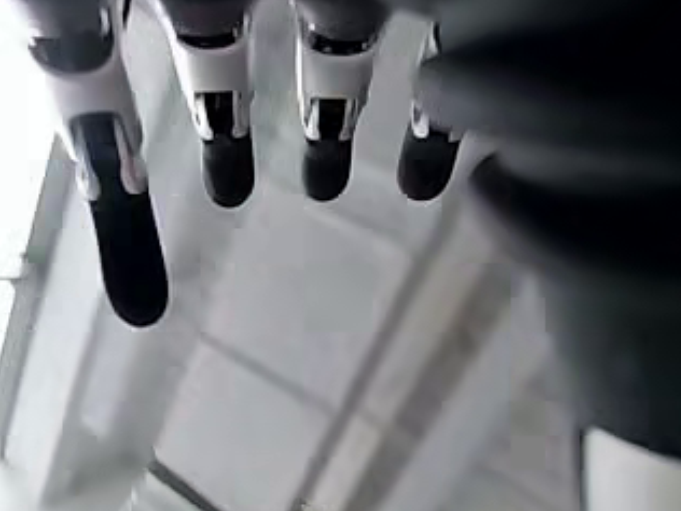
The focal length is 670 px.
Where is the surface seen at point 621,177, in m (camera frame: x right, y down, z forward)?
(0.022, -0.006, 0.056)

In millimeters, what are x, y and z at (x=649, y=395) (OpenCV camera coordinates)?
(28, 13, 61)

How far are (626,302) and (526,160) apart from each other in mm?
15

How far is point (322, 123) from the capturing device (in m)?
0.17

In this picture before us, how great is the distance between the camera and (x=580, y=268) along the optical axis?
59mm

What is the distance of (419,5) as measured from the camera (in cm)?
6.4

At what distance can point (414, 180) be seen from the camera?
8.24 inches

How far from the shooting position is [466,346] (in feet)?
4.54

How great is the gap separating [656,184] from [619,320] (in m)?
0.01

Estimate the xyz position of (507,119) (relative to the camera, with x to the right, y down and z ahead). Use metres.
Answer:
(0.014, -0.011, 0.059)

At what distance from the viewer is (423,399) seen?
1.44m

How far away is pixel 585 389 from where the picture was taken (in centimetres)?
6.6

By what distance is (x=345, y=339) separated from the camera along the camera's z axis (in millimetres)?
1533

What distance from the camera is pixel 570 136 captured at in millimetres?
55
